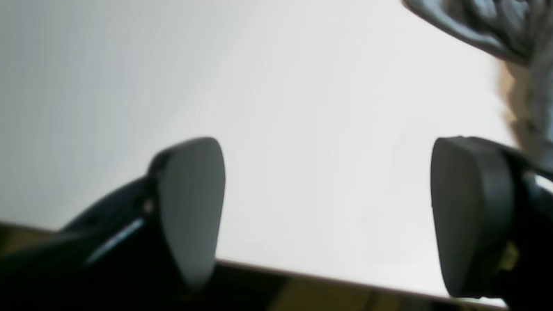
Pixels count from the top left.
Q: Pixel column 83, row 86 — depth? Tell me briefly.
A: Close to 278 millimetres.
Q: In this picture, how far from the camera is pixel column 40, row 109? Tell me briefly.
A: Somewhere near 269 millimetres.
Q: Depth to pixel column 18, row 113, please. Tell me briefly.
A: It's about 268 millimetres away.
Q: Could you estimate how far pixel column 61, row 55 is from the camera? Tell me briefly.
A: Close to 296 millimetres.
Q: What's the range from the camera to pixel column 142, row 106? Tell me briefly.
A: 268 millimetres.
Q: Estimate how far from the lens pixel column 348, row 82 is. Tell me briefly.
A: I'd say 273 millimetres.
